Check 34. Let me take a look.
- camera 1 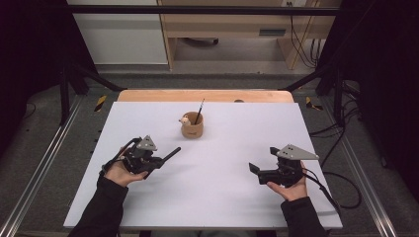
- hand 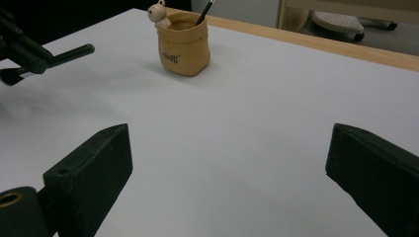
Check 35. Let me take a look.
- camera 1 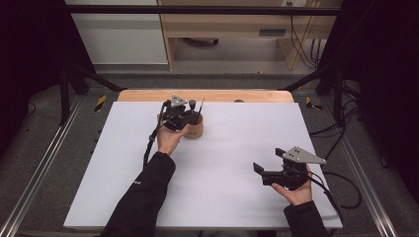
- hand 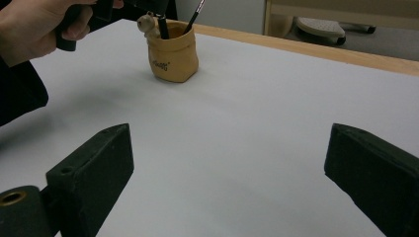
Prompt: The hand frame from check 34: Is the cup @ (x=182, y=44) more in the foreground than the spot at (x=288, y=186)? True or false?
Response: False.

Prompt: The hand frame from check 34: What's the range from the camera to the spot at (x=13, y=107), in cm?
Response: Around 32.7cm.

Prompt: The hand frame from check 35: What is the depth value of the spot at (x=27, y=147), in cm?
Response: Around 27.9cm.

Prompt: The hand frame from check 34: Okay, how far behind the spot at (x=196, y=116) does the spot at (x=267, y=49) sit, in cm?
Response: Around 11.2cm.

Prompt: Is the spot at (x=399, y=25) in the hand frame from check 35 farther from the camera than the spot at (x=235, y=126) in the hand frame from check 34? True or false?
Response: True.

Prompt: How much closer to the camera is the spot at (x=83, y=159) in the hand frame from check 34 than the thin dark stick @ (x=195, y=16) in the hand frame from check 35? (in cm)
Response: 27.2cm.

